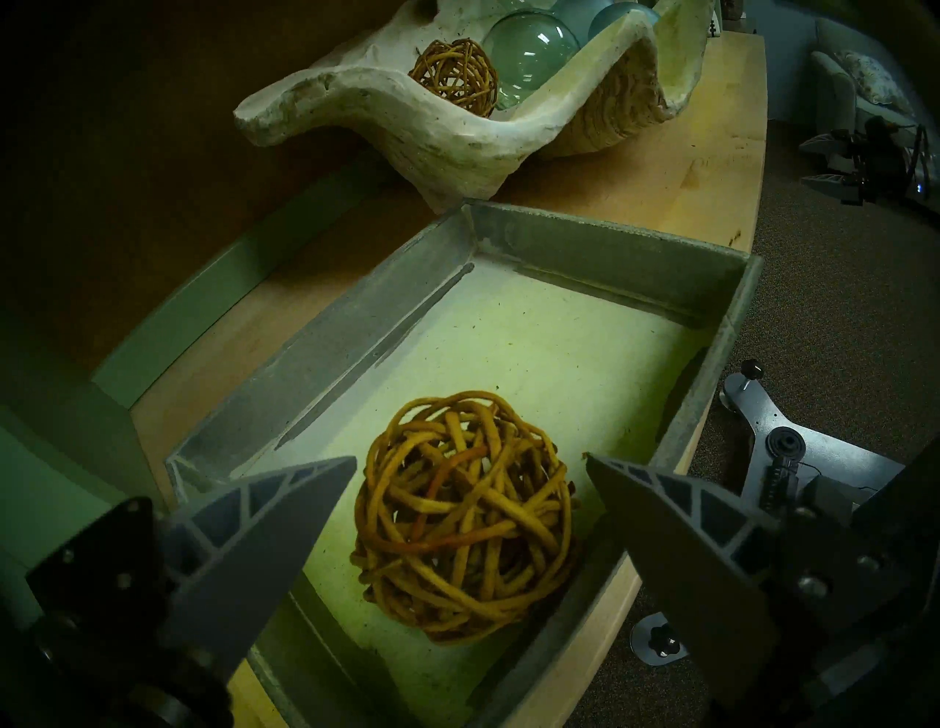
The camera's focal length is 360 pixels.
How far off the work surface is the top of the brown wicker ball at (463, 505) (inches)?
3.2 in
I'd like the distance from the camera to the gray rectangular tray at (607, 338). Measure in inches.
8.3 in
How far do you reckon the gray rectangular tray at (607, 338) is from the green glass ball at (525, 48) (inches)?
11.8 in
